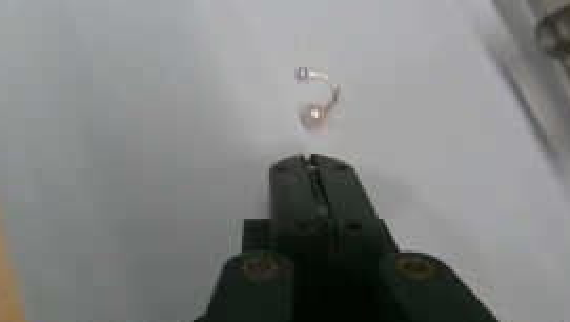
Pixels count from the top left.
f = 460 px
**Depth to the pearl at column 312, row 114, please. In millimetres, please. Tell me briefly.**
It's roughly 118 millimetres from the lens.

**Say the depth of the point at column 62, row 224. In millimetres, please. Tell me briefly.**
The depth is 118 millimetres.

**Camera distance of the white mat at column 139, row 74 in millimetres? Tell me briefly.**
About 123 millimetres from the camera.

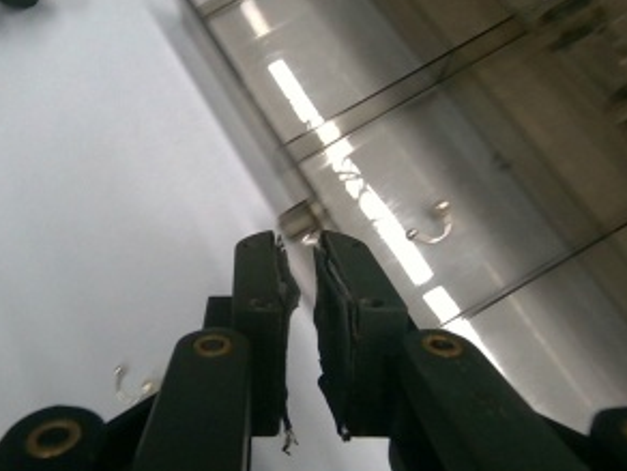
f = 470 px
**Depth to the small metal knob at column 297, row 218, please. In millimetres, please. Tell me briefly.**
It's roughly 139 millimetres from the lens.

**Say the depth of the point at column 613, row 336. In millimetres, please. Tell me briefly.**
The depth is 151 millimetres.

**Camera distance of the point at column 458, row 293 in millimetres? Tell me briefly.**
About 154 millimetres from the camera.

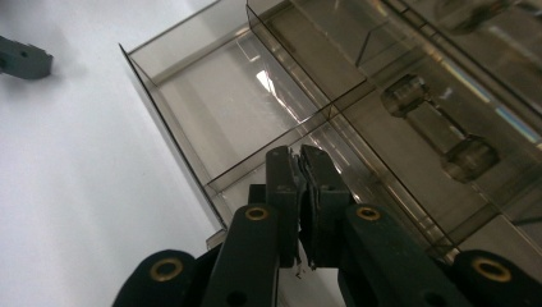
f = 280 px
**Depth to the pulled-out drawer at column 223, row 109, please. In millimetres, please. Tell me briefly.**
It's roughly 147 millimetres from the lens.

**Say the depth of the point at column 136, row 173. In millimetres, please. Tell me briefly.**
The depth is 139 millimetres.

**Camera distance of the point at column 318, row 91 in millimetres? Tell me briefly.**
About 148 millimetres from the camera.

